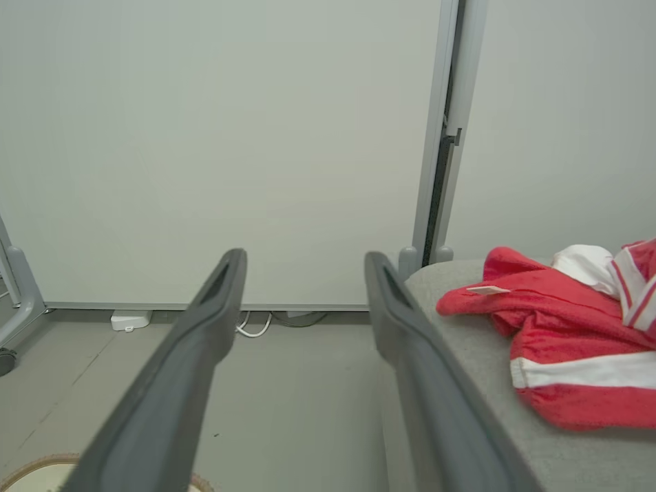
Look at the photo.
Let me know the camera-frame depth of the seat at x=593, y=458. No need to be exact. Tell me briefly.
Looks like 23 centimetres.
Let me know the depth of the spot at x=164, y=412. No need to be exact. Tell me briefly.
Looks like 6 centimetres.
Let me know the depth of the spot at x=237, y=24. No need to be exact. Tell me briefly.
Looks like 58 centimetres.
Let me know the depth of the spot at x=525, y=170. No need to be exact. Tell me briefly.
Looks like 71 centimetres.
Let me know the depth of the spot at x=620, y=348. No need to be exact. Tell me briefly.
Looks like 25 centimetres.
